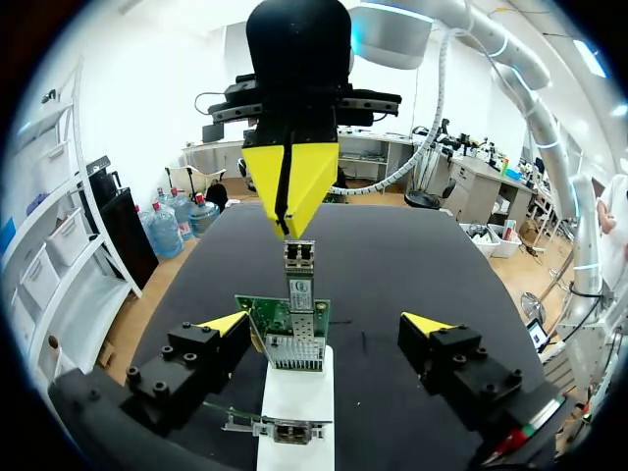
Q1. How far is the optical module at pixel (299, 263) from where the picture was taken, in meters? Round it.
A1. I'd estimate 0.12 meters.

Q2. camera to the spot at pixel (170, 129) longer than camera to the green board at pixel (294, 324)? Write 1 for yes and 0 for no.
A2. 1

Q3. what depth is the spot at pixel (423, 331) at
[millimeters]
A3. It's about 79 millimeters away.

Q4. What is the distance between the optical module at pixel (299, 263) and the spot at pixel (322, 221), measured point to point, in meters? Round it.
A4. 0.39 meters or so.

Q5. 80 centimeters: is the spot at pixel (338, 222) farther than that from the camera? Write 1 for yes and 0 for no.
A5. 0

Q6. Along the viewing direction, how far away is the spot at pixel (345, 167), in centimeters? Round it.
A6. That's 267 centimeters.

